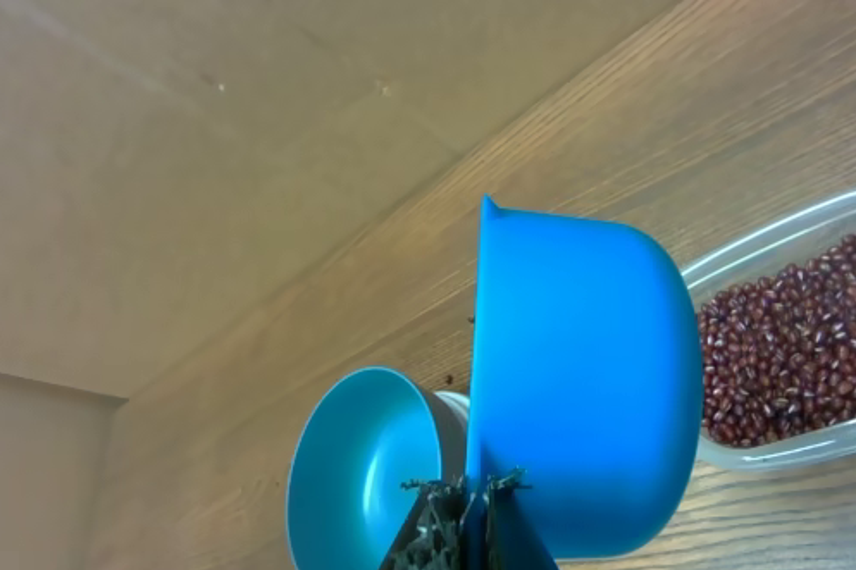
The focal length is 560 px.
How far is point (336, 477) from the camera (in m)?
0.461
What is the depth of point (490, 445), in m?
0.093
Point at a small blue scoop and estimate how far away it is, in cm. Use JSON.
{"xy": [584, 343], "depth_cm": 10.0}
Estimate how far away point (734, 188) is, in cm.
39.2
